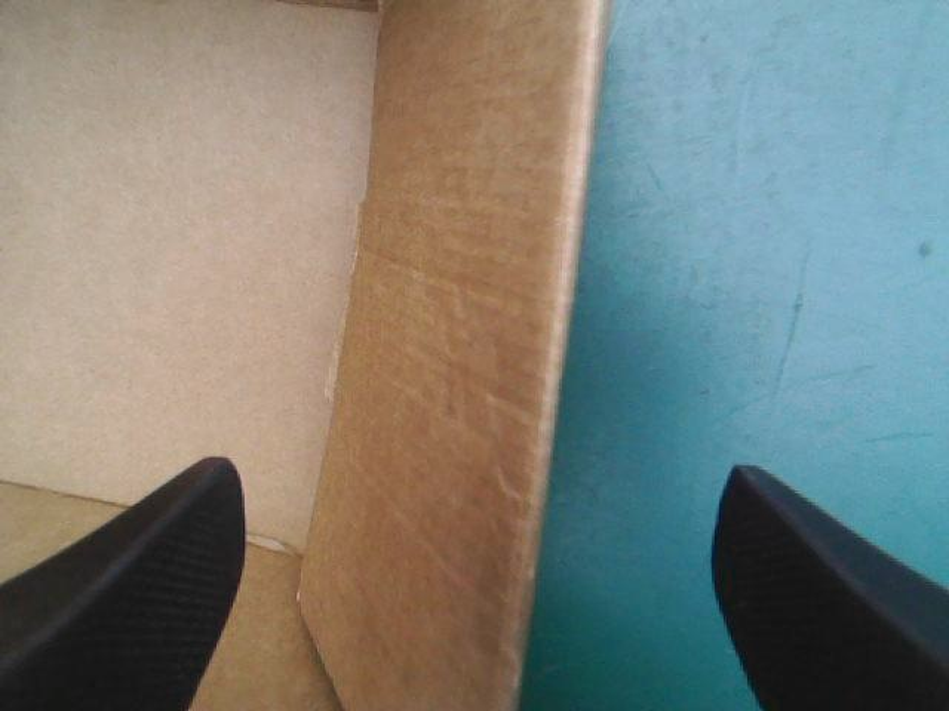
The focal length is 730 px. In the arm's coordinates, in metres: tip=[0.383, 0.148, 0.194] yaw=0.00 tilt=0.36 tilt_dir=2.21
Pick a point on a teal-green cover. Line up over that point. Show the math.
Teal-green cover: at (762, 307)
Where the gripper would land: (549, 399)
Gap right in the picture: about 0.060 m
Gap up in the picture: about 0.031 m
Picture right, in the arm's axes = (cos(yaw), sin(yaw)) = (cos(0.00), sin(0.00)) = (1.000, 0.000)
Picture up, in the arm's axes = (-sin(yaw), cos(yaw)) = (0.000, 1.000)
Move = gap right * picture right + gap up * picture up = 0.060 * (1.000, 0.000) + 0.031 * (0.000, 1.000) = (0.060, 0.031) m
Goal = tip + move = (0.383, 0.148) + (0.060, 0.031) = (0.443, 0.179) m
Length of the move = sqrt(0.060^2 + 0.031^2) = 0.068 m
Lined up already (within 0.02 m)? 0.068 >= 0.02, so no
